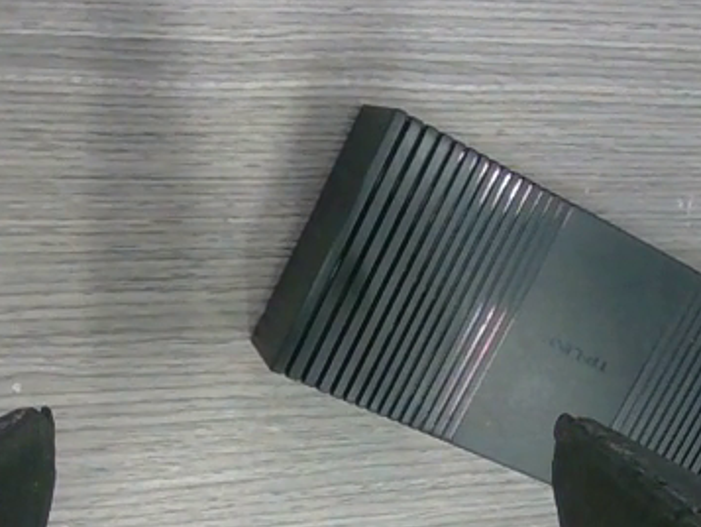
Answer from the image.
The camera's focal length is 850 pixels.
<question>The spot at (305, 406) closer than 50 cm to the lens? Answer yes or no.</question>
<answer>yes</answer>
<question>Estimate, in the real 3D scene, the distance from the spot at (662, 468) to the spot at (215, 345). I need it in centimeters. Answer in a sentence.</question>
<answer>I get 12.8 cm.</answer>
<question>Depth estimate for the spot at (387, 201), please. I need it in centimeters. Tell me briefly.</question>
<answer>Roughly 19.2 cm from the viewpoint.</answer>
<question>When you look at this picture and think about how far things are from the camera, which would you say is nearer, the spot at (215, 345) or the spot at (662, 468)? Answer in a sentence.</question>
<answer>The nearer one is the spot at (662, 468).</answer>
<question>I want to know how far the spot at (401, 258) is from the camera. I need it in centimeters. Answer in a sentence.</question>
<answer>That's 19.4 cm.</answer>
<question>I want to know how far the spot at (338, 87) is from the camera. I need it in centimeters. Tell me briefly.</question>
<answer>Depth: 21.1 cm.</answer>
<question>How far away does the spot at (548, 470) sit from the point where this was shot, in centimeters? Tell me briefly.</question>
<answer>Depth: 21.4 cm.</answer>
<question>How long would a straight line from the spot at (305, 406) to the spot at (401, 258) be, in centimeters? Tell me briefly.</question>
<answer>Straight line: 5.4 cm.</answer>
